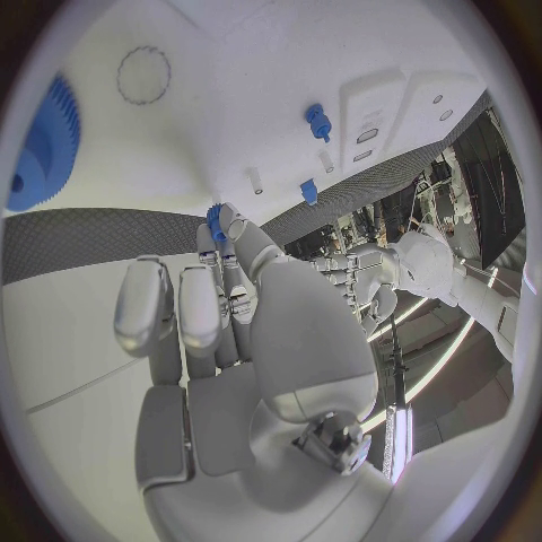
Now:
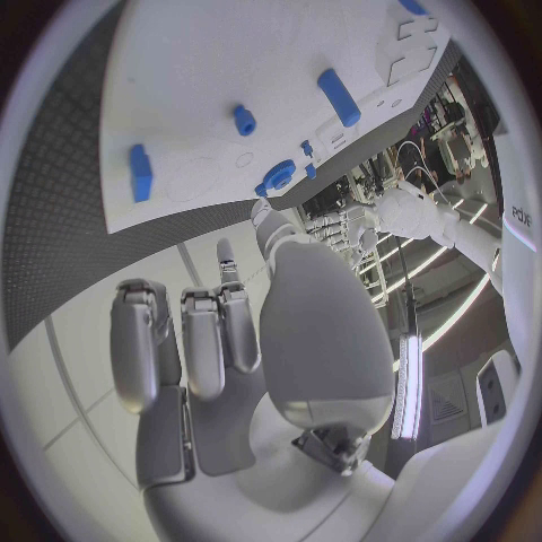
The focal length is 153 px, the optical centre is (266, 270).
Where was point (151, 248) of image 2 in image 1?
[38, 263]
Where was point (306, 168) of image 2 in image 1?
[302, 187]
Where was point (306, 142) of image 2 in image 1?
[320, 109]
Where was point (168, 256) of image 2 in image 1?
[124, 272]
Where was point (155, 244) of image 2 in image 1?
[39, 257]
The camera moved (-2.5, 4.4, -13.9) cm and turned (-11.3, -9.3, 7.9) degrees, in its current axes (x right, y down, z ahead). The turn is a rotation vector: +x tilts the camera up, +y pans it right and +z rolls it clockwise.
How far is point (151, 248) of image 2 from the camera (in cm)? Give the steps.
In image 1: (38, 263)
Lens distortion: too large to triangulate
Estimated depth: about 21.9 cm
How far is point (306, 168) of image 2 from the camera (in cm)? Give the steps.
In image 1: (302, 187)
Lens distortion: too large to triangulate
Estimated depth: about 29.7 cm
